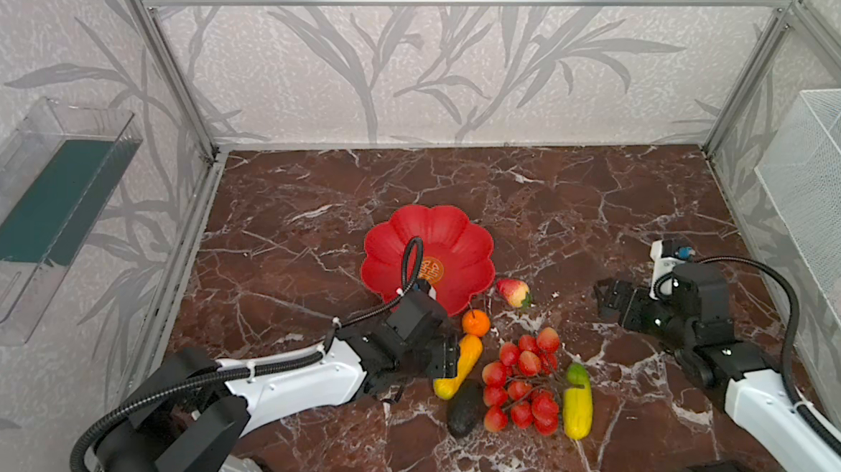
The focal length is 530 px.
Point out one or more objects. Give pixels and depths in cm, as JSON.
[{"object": "red fake peach", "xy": [517, 293], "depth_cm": 94.9}]
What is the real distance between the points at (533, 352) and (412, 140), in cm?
60.6
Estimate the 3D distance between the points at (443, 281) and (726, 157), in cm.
75.9
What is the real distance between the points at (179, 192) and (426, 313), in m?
0.755
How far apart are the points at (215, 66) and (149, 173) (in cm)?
25.6
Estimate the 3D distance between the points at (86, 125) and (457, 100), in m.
0.706
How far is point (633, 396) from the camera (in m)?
0.875
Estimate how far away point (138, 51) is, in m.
1.001
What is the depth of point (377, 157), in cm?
123.0
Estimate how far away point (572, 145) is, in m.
1.246
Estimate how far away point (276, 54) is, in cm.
108.4
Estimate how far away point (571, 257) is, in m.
1.055
